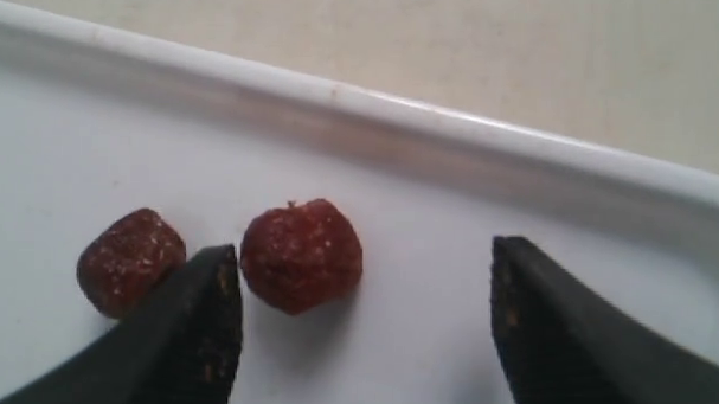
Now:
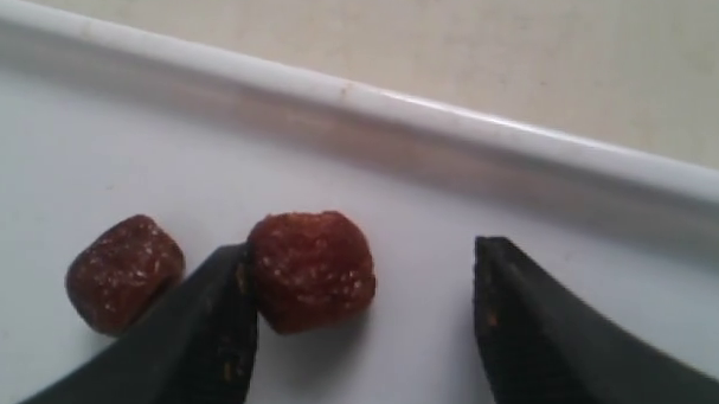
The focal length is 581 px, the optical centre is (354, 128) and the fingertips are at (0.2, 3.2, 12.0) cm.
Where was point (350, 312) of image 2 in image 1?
[340, 294]
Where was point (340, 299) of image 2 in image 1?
[331, 282]
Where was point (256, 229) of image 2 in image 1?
[253, 220]
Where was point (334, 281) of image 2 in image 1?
[326, 267]
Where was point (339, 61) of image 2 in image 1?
[330, 63]
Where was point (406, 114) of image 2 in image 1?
[391, 113]
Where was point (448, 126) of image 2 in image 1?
[430, 124]
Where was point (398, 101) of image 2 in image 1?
[384, 101]
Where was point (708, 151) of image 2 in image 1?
[672, 147]
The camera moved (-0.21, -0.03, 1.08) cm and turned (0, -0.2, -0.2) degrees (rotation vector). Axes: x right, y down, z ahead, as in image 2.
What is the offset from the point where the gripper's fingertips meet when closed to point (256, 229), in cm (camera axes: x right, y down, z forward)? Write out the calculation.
Same point in image 1: (253, 220)
Lens distortion: small
With the camera's turn undone = (253, 220) rotated by (0, 0.2, 0.2) degrees = (255, 220)
Shift in y = 220 − 229 = -9 px, too small to triangulate
Estimated depth ≈ 12.4 cm
Right of the camera = (x − centre x) × depth / focal length = (256 − 354) × 12.4 / 581 = -2.1 cm
Down from the camera = (y − centre y) × depth / focal length = (229 − 128) × 12.4 / 581 = 2.2 cm
Offset = (right, down, depth) − fingertips = (-2.1, 2.2, 12.4) − (0.2, 3.2, 12.0) = (-2.3, -1.0, 0.4) cm
Would the fingertips close on that exact spot? maybe
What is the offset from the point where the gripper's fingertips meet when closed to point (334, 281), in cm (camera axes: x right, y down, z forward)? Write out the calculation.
Same point in image 1: (326, 267)
Lens distortion: small
With the camera's turn undone = (326, 267) rotated by (0, 0.2, 0.2) degrees = (328, 267)
Shift in y = 267 − 281 = -14 px
Pixels from centre = 267 − 128 = 139 px
Depth = (focal length × move down − pixels from centre × move ahead) / shift = (581 × (-0.03) − 139 × 1.08) / (-14) = (-17.43 − 150.12) / (-14) = -167.55 / (-14) = 12.0 cm
Right of the camera = (x − centre x) × depth / focal length = (334 − 354) × 12.0 / 581 = -0.4 cm
Down from the camera = (y − centre y) × depth / focal length = (281 − 128) × 12.0 / 581 = 3.2 cm
Offset = (right, down, depth) − fingertips = (-0.4, 3.2, 12.0) − (0.2, 3.2, 12.0) = (-0.6, 0.0, 0.0) cm
Would the fingertips close on that exact spot? yes
